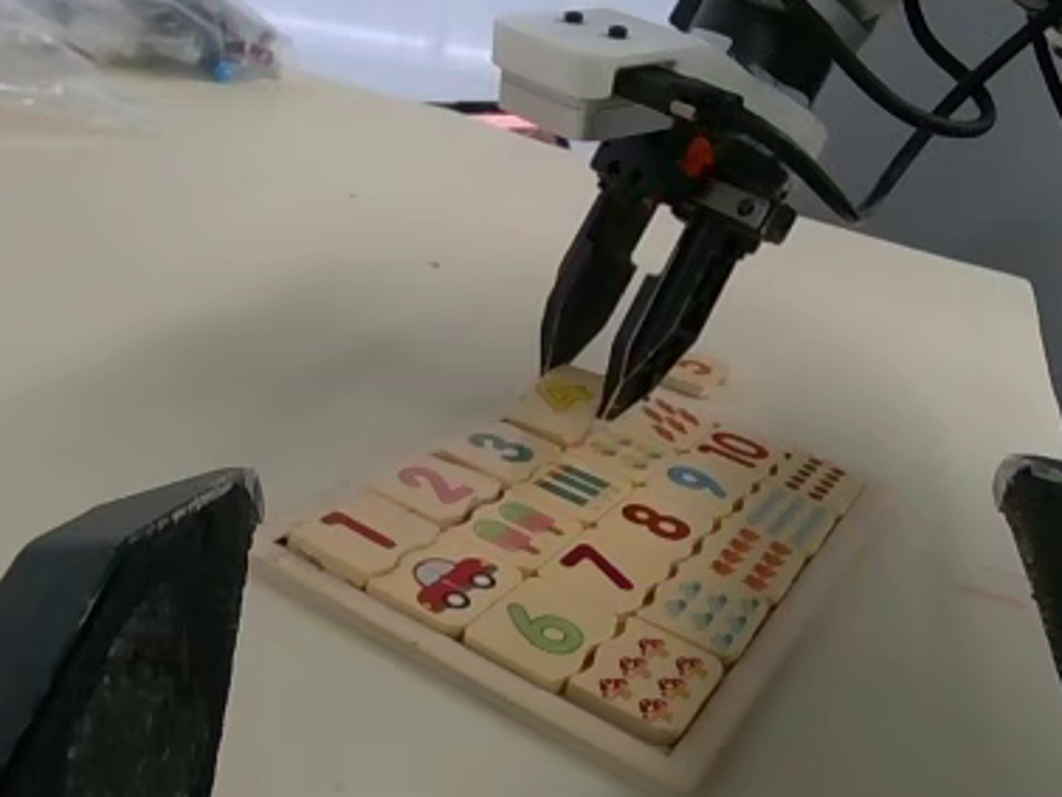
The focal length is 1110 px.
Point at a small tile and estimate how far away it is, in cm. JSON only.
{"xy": [539, 632], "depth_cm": 27.1}
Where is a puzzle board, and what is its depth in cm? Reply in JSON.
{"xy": [621, 575], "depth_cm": 30.1}
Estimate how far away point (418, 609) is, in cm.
26.8
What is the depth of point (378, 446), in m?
0.345
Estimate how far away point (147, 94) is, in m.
0.714
